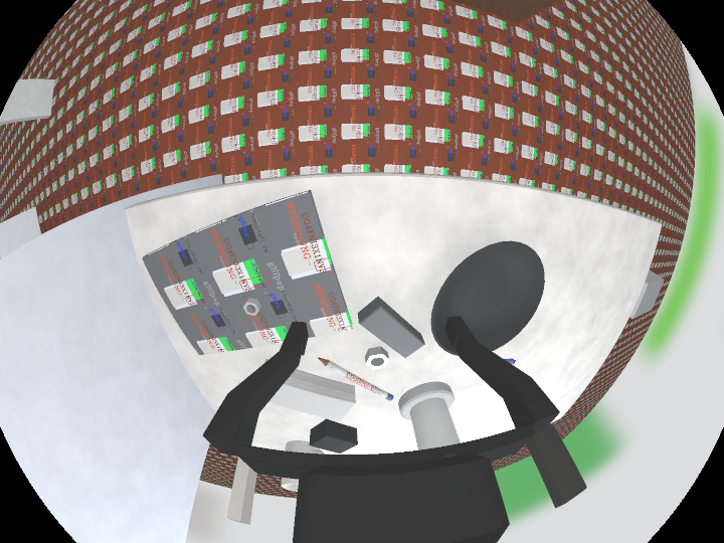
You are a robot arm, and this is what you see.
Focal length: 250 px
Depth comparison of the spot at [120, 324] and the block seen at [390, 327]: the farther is the spot at [120, 324].
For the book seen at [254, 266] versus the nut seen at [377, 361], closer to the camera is the book.
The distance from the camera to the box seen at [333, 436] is 34 centimeters.
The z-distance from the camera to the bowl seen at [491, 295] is 27 centimeters.
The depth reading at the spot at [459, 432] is 44 centimeters.
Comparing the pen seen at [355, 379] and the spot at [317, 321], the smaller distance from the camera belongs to the spot at [317, 321].
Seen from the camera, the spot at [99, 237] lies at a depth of 27 centimeters.
